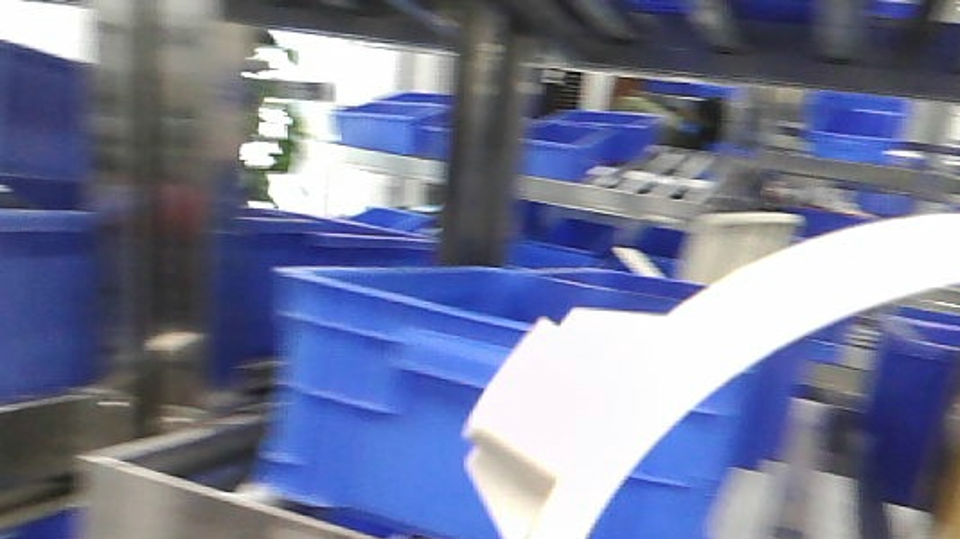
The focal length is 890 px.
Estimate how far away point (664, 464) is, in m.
0.564
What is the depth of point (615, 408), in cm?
10.8
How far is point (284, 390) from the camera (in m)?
0.658
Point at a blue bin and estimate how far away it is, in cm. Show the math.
Location: (20, 268)
Edge pixels: (21, 211), (21, 397)
Size in the image = 397 - 211 = 186 px
True size ≈ 15.3 cm
Depth = focal length · true size / size in the image = 890 · 15.3 / 186 = 73.2 cm
